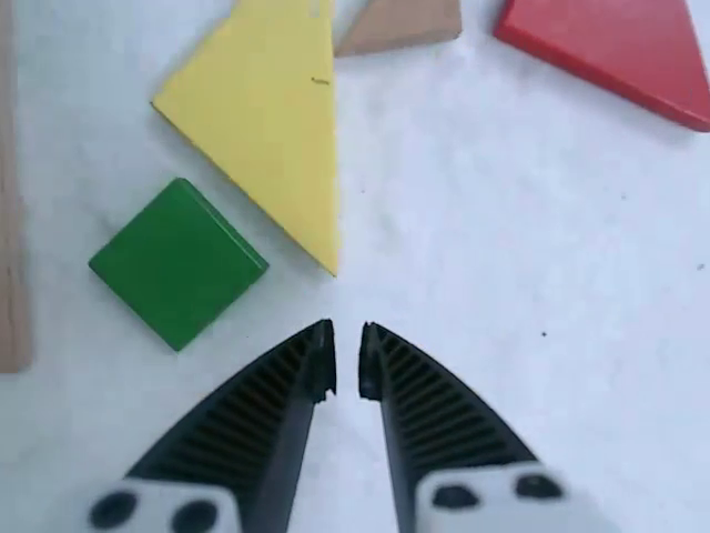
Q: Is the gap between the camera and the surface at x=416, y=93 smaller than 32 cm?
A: Yes
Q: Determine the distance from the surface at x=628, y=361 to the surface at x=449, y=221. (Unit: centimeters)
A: Close to 7 cm.
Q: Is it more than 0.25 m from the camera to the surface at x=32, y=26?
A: No
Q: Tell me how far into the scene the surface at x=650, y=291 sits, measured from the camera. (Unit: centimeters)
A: It's about 14 cm away.
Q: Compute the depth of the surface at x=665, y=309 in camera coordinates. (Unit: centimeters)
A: 15 cm or so.
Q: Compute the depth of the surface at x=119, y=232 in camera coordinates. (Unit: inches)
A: Somewhere near 5 in.
